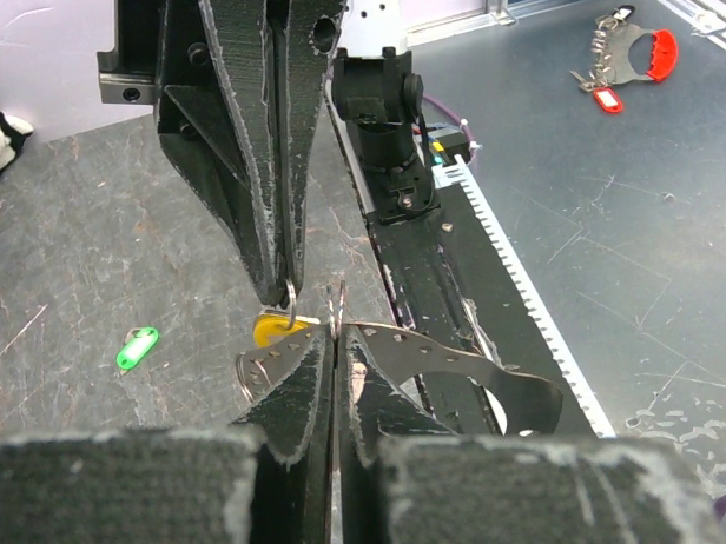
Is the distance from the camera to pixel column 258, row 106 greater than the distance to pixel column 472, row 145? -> No
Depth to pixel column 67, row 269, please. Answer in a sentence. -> That's 58.4 centimetres.
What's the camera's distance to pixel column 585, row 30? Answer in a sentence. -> It's roughly 73.9 centimetres from the lens.
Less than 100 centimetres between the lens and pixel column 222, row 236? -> Yes
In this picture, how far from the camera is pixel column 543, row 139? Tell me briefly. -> About 60.5 centimetres from the camera.
